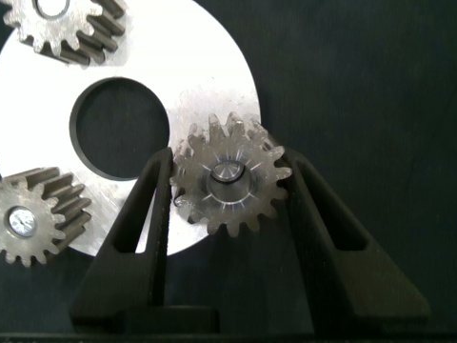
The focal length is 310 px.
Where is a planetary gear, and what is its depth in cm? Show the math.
Position in the image: (69, 28)
Opposite edges: (17, 32), (123, 32)
Apparent size = 123 - 17 = 106 px
Physical size ≈ 4.2 cm
Depth = focal length × physical size / apparent size = 310 × 4.2 / 106 = 12.3 cm
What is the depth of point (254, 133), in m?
0.108
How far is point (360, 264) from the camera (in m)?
0.072
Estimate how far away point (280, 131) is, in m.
0.151
